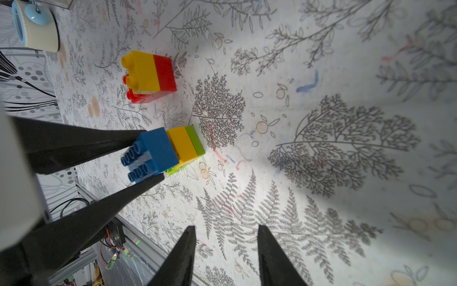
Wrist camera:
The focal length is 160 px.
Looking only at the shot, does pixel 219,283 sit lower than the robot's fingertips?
Yes
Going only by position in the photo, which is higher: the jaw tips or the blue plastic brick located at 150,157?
The blue plastic brick located at 150,157
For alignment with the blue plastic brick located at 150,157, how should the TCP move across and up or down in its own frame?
5.9cm left and 2.4cm up
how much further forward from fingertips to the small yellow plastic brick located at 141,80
8.5cm
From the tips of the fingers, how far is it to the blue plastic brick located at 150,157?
7.6cm
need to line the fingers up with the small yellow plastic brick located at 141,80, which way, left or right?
Left
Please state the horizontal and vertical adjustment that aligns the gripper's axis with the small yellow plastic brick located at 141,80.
7.5cm left and 7.0cm up
